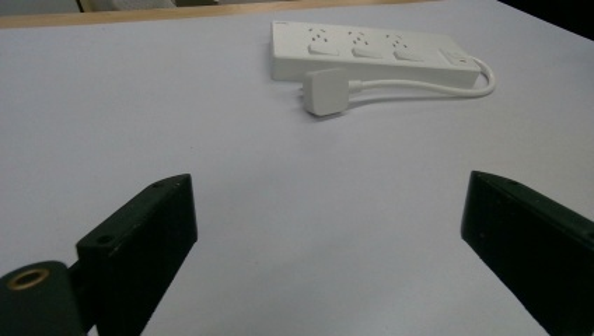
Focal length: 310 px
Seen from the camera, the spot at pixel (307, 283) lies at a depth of 6.3 in.
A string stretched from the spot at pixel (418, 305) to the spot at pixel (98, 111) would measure 10.2 in.
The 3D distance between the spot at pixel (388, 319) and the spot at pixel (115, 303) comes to 5.1 in.
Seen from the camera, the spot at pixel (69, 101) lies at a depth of 9.5 in.
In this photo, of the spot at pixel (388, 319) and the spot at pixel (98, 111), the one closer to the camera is the spot at pixel (388, 319).
